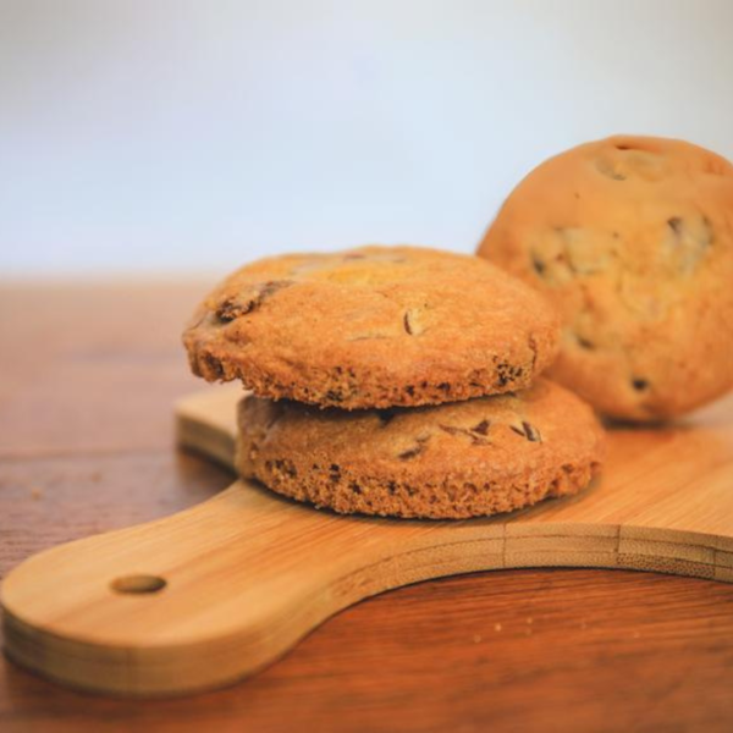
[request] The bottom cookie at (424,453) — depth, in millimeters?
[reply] I'd estimate 301 millimeters.
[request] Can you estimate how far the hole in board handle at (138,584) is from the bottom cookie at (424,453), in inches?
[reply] I'd say 2.3 inches.
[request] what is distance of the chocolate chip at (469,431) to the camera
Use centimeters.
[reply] Approximately 30.5 centimeters.
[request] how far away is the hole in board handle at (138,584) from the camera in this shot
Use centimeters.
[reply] It's roughly 27.6 centimeters from the lens.
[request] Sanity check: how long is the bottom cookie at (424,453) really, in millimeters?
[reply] Around 69 millimeters long.
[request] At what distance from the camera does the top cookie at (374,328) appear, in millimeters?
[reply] Around 300 millimeters.
